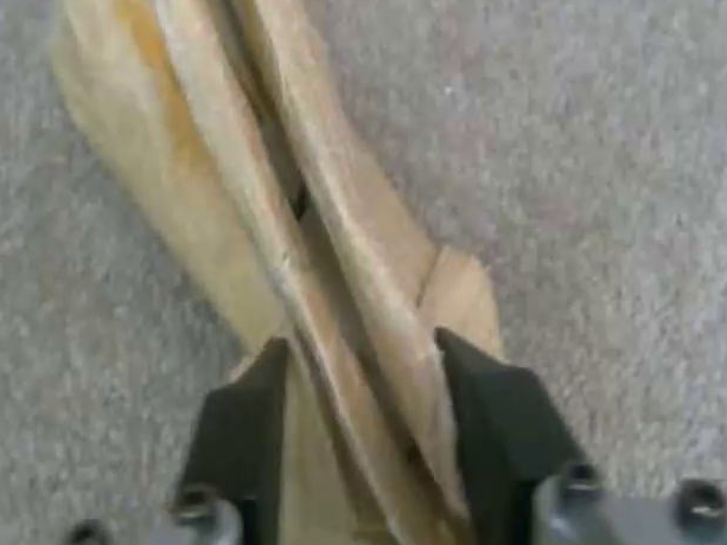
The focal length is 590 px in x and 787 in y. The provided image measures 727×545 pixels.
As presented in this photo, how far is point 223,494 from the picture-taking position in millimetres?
83

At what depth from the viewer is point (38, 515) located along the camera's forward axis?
139 millimetres

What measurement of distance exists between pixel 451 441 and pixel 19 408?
0.111 meters

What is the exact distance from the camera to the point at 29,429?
0.143 m

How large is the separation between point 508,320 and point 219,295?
8.7 cm

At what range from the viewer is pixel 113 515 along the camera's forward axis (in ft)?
0.465

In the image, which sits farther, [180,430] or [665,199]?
[665,199]

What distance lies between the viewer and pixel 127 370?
0.152 metres

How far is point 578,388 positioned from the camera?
17.5 cm

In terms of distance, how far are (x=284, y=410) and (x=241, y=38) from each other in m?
0.066

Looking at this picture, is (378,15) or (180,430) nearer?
(180,430)

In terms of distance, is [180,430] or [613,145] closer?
[180,430]

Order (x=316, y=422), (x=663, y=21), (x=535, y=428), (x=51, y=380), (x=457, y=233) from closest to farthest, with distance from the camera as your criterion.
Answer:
(x=535, y=428) < (x=316, y=422) < (x=51, y=380) < (x=457, y=233) < (x=663, y=21)

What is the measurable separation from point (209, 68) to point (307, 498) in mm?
72

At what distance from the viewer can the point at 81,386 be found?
0.486ft

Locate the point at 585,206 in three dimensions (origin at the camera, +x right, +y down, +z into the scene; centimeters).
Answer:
(6.9, -1.5, 19.0)

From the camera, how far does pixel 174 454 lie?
0.149 meters

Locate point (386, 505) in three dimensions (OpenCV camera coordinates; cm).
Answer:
(0.4, 3.4, 11.3)

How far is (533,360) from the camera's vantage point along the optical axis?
0.572 ft

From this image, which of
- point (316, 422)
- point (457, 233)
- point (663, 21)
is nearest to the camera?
point (316, 422)

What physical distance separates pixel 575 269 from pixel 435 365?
0.285 feet

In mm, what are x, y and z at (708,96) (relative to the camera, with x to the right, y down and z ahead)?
(117, -45, 209)

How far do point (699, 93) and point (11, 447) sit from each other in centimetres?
22.9
